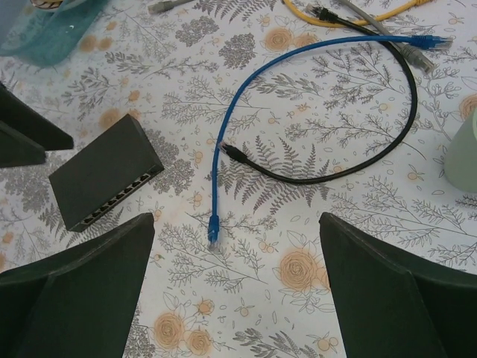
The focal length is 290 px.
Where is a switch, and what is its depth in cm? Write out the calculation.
Location: (104, 175)
Opposite edges: (58, 207), (148, 139)
Size in pixels = √((148 − 58)² + (207 − 139)²) = 113 px
Physical size ≈ 16.4 cm
Depth = focal length × physical size ÷ size in pixels = 290 × 16.4 ÷ 113 = 42.1 cm
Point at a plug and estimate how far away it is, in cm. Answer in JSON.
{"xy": [213, 234], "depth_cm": 33.8}
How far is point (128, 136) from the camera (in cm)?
41.5
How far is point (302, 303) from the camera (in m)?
0.32
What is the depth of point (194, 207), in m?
0.38
